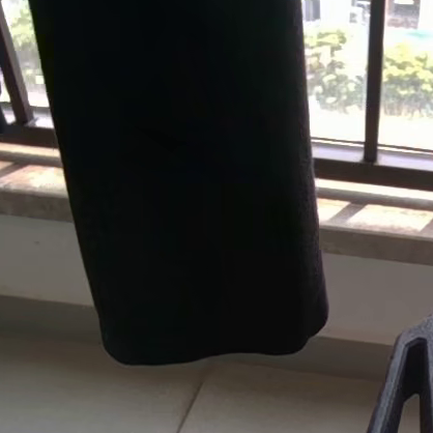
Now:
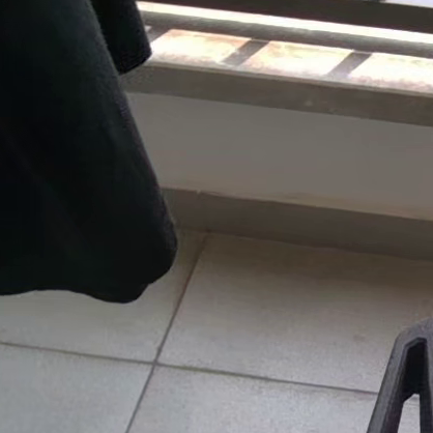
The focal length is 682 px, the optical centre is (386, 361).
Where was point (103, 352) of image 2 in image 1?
out of view
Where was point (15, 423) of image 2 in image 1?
out of view
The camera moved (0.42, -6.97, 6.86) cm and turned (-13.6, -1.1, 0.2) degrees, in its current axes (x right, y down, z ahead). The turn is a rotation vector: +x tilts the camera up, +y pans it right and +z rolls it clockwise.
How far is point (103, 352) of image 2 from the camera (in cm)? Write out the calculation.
Same point in image 1: out of view, so can't triangulate
Depth by eye ≈ 86.8 cm
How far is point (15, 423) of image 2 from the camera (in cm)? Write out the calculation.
Same point in image 1: out of view, so can't triangulate
Depth by eye ≈ 80.9 cm
